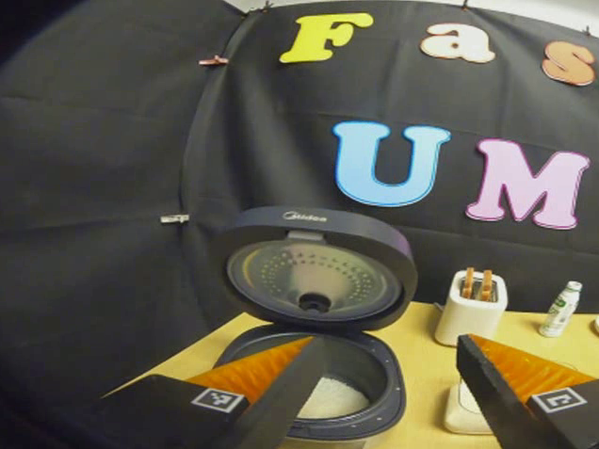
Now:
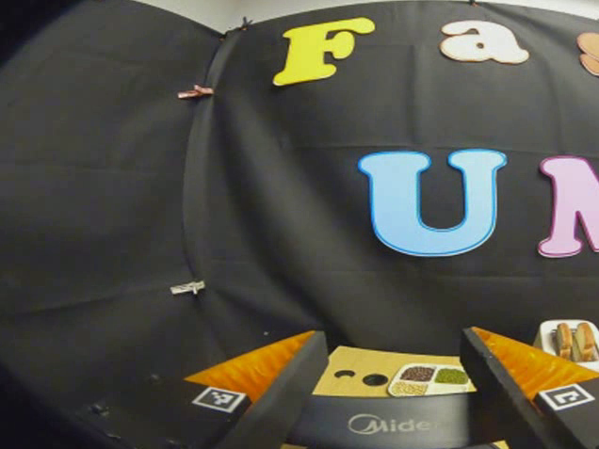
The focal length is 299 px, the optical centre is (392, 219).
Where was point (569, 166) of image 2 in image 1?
[502, 147]
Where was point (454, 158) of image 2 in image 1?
[408, 131]
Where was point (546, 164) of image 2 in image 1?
[483, 143]
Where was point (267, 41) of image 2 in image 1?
[282, 24]
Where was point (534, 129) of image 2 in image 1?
[479, 115]
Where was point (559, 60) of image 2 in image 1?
[522, 63]
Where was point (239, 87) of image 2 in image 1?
[250, 59]
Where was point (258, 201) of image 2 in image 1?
[249, 150]
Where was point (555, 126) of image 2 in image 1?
[498, 115]
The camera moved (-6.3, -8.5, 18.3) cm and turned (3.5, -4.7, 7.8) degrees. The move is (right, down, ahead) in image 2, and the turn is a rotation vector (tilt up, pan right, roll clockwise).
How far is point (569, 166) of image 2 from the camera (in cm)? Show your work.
Same point in image 1: (502, 147)
Lens distortion: too large to triangulate
Depth by eye ≈ 58.9 cm
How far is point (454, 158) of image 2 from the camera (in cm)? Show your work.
Same point in image 1: (408, 131)
Lens distortion: too large to triangulate
Depth by eye ≈ 63.1 cm
